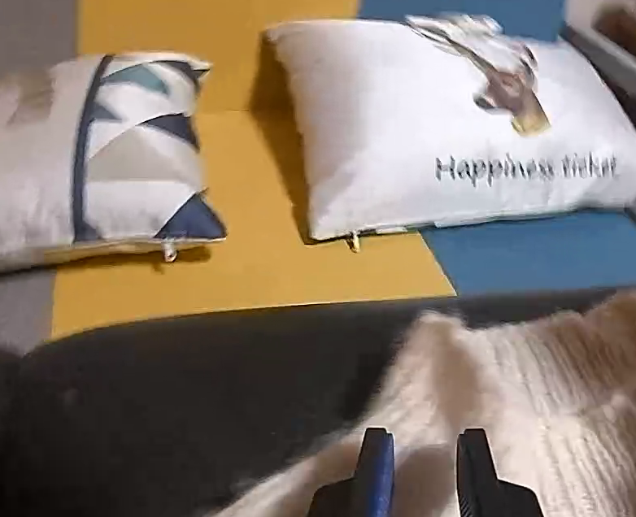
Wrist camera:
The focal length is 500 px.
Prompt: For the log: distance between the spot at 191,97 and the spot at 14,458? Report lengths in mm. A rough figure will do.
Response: 494

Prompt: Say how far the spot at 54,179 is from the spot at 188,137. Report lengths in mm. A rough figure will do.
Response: 151

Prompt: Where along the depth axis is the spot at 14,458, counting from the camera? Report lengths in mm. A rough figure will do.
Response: 137

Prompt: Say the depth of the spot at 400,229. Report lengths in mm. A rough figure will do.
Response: 528

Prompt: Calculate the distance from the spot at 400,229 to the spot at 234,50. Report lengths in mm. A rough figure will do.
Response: 348

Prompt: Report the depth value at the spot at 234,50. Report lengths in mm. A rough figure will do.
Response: 642

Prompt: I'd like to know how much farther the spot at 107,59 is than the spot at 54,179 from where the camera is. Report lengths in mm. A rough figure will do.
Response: 120

